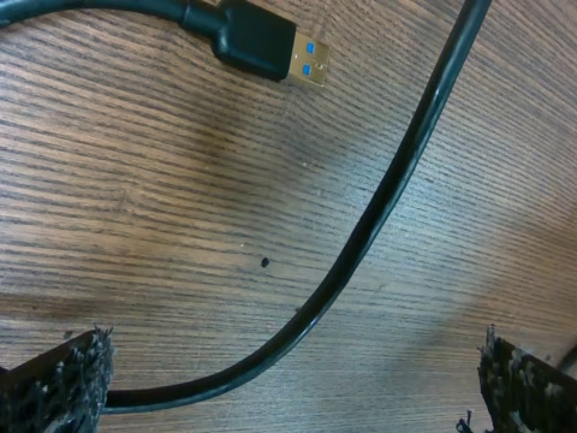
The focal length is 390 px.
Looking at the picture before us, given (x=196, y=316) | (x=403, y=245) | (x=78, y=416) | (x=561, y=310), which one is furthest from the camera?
(x=561, y=310)

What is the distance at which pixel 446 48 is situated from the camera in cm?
8.6

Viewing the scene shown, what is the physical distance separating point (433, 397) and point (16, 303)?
7.81 inches

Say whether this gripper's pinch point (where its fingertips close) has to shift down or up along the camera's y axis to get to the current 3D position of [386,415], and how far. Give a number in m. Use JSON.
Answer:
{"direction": "down", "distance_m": 0.068}

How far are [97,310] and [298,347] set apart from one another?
75mm

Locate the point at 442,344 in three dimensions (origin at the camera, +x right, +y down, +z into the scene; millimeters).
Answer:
(78, 65, 194)

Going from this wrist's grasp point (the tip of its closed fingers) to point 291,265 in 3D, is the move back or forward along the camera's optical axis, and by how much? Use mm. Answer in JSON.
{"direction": "forward", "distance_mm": 43}

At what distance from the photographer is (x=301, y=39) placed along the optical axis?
0.342ft

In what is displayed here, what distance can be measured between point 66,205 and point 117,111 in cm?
2.8

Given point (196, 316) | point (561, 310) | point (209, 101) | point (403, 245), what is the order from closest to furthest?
1. point (209, 101)
2. point (196, 316)
3. point (403, 245)
4. point (561, 310)

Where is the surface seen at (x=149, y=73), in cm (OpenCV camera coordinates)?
(-3.5, -3.6, 9.9)

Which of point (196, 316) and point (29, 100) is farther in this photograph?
point (196, 316)

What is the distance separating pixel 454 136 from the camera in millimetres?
146

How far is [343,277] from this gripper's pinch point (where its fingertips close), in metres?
0.022

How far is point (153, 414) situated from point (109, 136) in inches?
3.85

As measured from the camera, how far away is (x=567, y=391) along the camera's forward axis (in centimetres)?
6.6

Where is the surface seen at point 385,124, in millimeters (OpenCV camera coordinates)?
(33, -31, 132)

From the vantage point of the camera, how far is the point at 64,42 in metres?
0.090

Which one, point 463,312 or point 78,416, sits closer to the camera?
point 78,416

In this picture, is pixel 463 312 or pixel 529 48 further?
pixel 463 312

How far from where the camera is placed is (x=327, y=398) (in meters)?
0.173

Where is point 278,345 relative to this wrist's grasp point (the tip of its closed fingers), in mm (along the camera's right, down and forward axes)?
(-5, -1, 5)

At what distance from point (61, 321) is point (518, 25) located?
7.16 inches

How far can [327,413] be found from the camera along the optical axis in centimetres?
17.7

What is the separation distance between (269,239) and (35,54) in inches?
3.12

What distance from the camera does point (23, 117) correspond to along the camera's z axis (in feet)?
0.303

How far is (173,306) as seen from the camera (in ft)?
0.413
